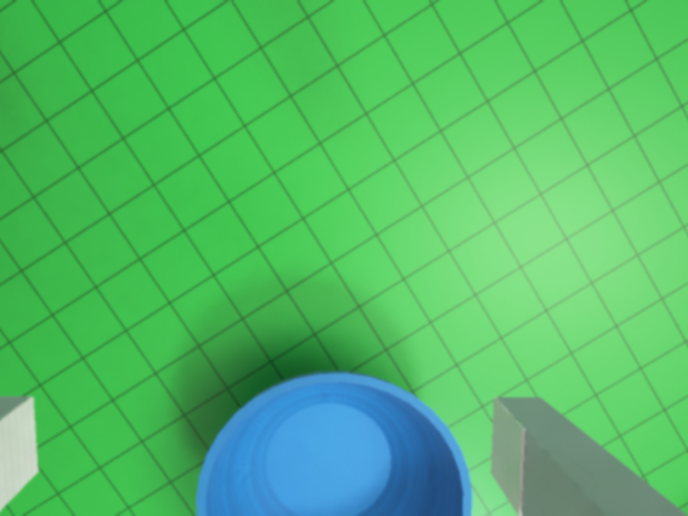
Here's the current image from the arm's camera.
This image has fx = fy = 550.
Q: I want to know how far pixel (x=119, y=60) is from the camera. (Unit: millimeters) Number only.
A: 194
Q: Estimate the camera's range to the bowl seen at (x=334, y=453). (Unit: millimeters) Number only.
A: 215
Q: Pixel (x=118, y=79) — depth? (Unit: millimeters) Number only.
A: 195
